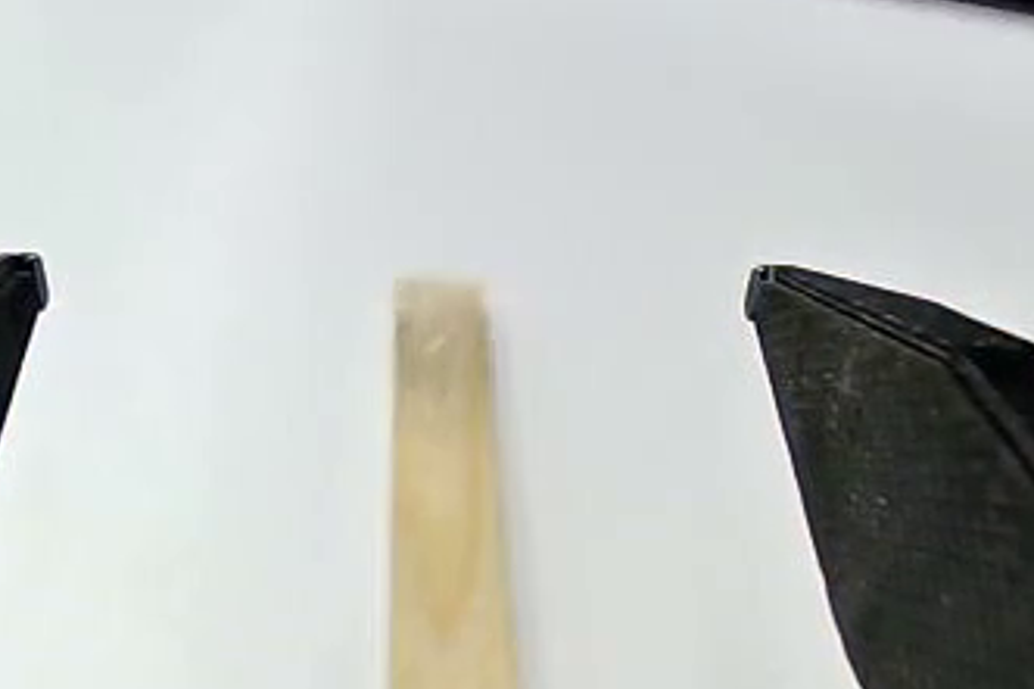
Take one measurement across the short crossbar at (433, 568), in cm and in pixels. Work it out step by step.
True size ≈ 2.6 cm
Endpoints: (389, 570), (507, 565)
Apparent size = √((507 − 389)² + (570 − 565)²) = 118 px
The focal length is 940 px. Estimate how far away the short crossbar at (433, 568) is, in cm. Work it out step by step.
Depth = focal length × true size ÷ apparent size = 940 × 2.6 ÷ 118 = 20.7 cm
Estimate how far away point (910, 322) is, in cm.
7.5
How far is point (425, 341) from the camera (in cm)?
25.3
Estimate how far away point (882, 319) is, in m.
0.08
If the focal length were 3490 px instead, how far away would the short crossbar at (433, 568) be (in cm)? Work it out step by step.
Depth = focal length × true size ÷ apparent size = 3490 × 2.6 ÷ 118 = 76.9 cm
